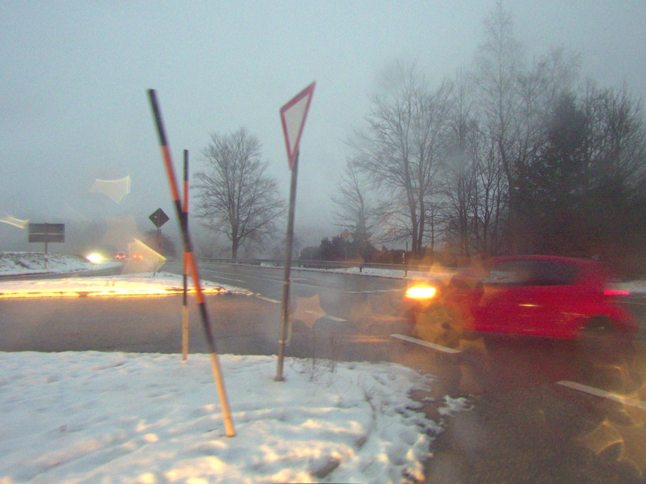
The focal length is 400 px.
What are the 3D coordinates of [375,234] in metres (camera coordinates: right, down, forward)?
(4.43, -0.62, 33.42)

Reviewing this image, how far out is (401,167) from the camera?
105 ft

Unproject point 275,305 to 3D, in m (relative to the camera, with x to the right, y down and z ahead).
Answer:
(-1.16, 1.51, 9.73)

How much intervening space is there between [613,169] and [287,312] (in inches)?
838

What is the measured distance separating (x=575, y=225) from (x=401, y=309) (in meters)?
18.7

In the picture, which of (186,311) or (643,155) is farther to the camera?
(643,155)

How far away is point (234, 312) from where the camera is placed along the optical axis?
8680 mm

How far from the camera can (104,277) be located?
41.8 ft

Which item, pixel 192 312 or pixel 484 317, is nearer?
pixel 484 317

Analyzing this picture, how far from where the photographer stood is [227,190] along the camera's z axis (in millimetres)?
43095

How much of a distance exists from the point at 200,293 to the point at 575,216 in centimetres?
2184

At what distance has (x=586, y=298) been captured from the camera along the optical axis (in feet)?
20.2

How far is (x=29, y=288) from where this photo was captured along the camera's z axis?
33.7 ft

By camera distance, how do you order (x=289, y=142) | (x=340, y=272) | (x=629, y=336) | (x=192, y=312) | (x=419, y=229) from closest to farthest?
(x=289, y=142)
(x=629, y=336)
(x=192, y=312)
(x=340, y=272)
(x=419, y=229)

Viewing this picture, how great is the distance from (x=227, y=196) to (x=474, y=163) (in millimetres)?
34054

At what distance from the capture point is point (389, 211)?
3211 centimetres

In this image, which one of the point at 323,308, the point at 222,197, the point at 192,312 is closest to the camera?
the point at 192,312

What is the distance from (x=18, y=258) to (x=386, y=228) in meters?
28.1

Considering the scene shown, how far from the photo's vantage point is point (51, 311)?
309 inches

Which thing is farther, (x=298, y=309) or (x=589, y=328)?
(x=298, y=309)

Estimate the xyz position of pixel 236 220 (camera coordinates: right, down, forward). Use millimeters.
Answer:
(-10717, -2630, 49231)

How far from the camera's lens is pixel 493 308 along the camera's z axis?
21.6 feet

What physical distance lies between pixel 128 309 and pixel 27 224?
25793 millimetres
